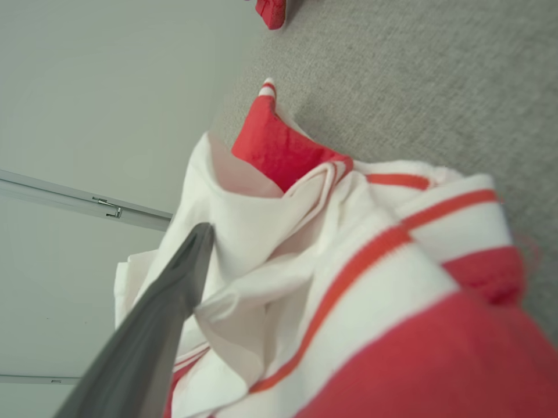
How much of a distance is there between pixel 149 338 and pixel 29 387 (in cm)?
148.7

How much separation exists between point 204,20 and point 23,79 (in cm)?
37.2

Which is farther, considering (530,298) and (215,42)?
(215,42)

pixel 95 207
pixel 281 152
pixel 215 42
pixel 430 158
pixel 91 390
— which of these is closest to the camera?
pixel 91 390

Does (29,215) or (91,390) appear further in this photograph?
(29,215)

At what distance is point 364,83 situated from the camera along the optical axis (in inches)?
4.66

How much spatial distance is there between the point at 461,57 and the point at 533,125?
0.103ft

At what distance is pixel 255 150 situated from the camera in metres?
0.117

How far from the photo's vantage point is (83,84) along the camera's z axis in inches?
21.36

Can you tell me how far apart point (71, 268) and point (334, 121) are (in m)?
0.940

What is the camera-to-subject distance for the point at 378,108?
111mm

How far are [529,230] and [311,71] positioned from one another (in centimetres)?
12.0

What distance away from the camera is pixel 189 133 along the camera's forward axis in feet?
2.179

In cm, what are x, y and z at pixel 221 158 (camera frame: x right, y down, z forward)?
(-2.3, -2.0, 11.2)

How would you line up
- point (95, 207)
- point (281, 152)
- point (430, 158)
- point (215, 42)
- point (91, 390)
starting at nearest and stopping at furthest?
point (91, 390) → point (430, 158) → point (281, 152) → point (215, 42) → point (95, 207)

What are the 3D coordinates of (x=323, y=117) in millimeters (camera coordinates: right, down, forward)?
(20, -42, 134)

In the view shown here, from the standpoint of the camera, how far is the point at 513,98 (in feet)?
0.251

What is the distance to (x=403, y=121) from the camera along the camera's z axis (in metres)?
0.101

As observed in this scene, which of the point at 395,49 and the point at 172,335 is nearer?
the point at 172,335

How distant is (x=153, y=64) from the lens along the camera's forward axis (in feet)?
1.830

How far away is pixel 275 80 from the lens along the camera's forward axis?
0.617 ft

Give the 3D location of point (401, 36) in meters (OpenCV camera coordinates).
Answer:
(0.046, -0.065, 0.109)

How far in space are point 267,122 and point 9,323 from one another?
3.923ft
